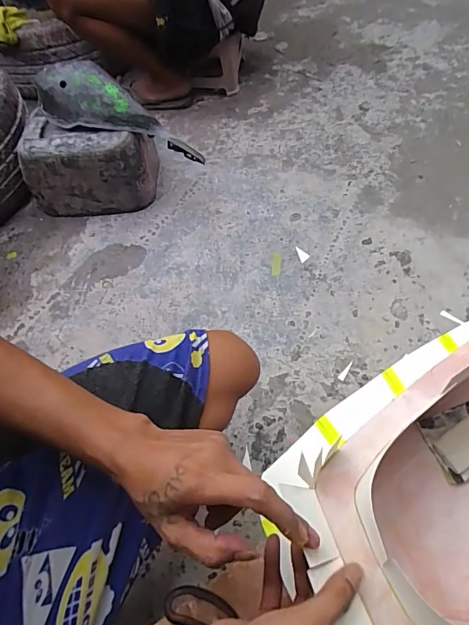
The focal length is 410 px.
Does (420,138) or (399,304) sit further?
(420,138)

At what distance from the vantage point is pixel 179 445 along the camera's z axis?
347mm

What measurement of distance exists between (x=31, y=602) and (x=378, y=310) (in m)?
0.754

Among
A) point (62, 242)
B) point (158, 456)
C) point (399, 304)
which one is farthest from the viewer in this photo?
point (62, 242)

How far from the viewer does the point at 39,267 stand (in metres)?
1.006

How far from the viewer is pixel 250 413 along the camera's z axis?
792 mm

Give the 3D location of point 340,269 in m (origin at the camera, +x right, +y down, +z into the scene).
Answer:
(0.246, -0.101, 0.955)

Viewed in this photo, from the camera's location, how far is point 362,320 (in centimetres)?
88.8

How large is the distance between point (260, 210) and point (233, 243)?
0.130m

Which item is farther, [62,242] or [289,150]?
[289,150]

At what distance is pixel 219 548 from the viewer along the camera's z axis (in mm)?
315

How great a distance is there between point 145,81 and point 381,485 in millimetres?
1368

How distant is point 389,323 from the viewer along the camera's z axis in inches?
34.64

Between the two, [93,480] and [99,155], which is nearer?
[93,480]

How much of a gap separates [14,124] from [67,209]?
0.827ft

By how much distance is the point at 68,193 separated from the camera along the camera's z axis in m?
1.025

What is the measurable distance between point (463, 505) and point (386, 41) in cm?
170.0

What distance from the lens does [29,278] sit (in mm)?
990

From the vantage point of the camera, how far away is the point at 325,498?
377mm

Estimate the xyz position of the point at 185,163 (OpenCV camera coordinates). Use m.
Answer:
(-0.144, -0.440, 1.182)

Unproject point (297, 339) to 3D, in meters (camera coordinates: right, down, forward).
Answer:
(0.131, 0.054, 0.872)

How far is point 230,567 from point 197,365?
8.65 inches

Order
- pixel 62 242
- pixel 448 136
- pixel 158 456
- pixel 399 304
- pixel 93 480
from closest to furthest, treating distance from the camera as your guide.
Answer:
pixel 158 456 → pixel 93 480 → pixel 399 304 → pixel 62 242 → pixel 448 136
